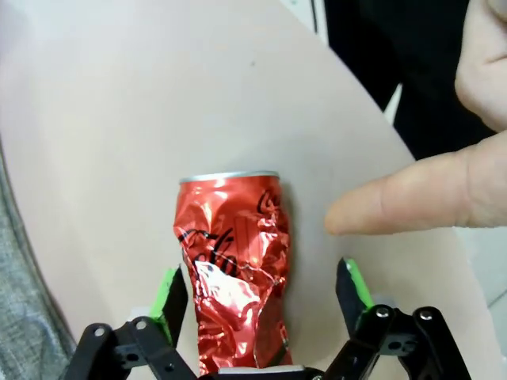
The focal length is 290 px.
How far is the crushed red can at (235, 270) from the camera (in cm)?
13.2
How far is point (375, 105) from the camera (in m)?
0.156
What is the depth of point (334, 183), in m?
0.158
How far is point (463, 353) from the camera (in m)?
0.133
